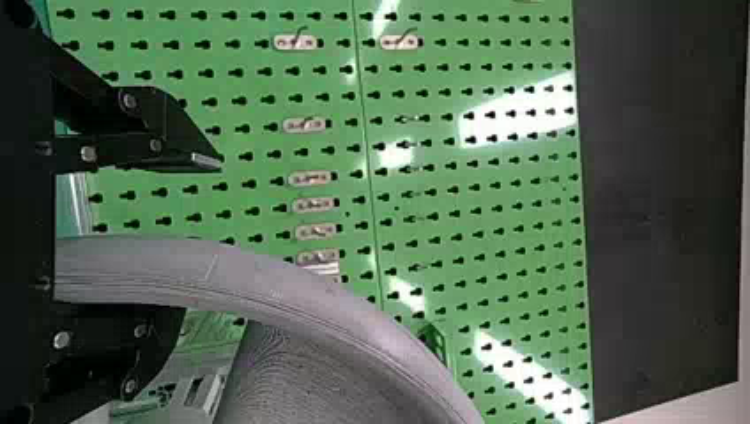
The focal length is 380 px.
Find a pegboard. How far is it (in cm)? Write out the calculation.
Position in the image: (446, 145)
Opposite edges: (92, 212), (581, 212)
Apparent span = 581 - 92 = 489 px
Physical span ≈ 97.4 cm
Depth = focal length · physical span / apparent span = 380 · 97.4 / 489 = 75.7 cm
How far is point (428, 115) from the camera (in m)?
0.77
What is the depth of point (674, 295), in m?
1.06
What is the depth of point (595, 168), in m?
0.96
